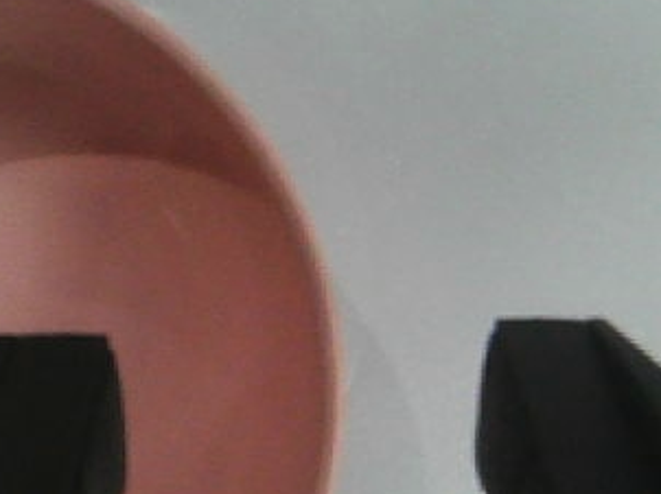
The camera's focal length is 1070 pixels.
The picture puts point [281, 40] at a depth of 20.6 cm.
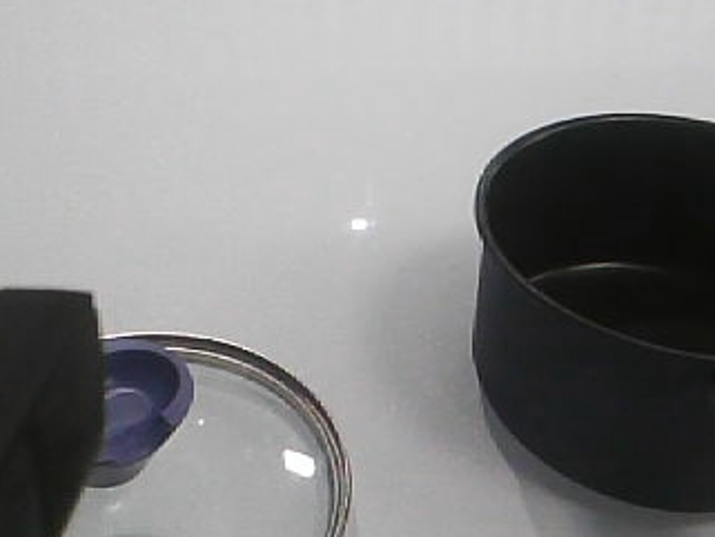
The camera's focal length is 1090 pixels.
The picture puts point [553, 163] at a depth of 49.3 cm.
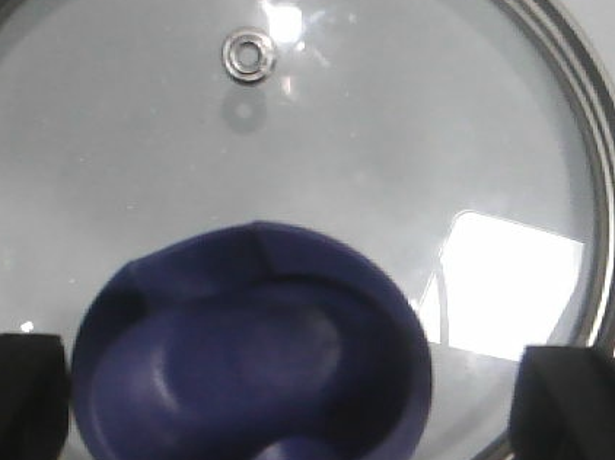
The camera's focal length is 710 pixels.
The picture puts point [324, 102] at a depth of 16.3 cm.
